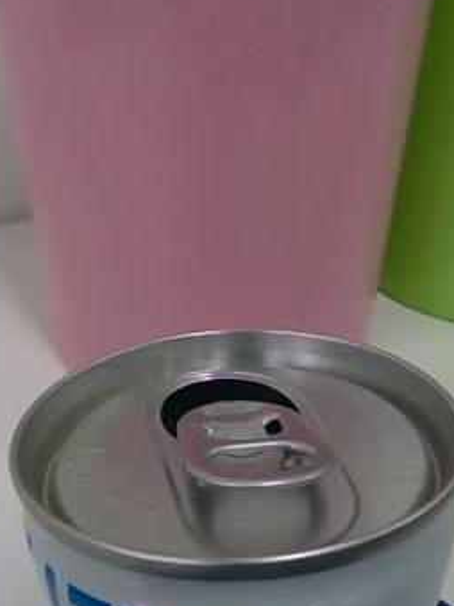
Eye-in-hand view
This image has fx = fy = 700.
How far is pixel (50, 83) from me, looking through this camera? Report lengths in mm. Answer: 232 mm
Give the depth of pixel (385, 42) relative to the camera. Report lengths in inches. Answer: 9.0 in
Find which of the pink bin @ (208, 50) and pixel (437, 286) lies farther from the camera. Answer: pixel (437, 286)
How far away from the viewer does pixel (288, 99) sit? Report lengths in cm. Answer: 22.2 cm
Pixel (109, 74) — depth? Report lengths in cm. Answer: 22.0 cm
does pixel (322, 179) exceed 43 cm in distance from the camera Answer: no
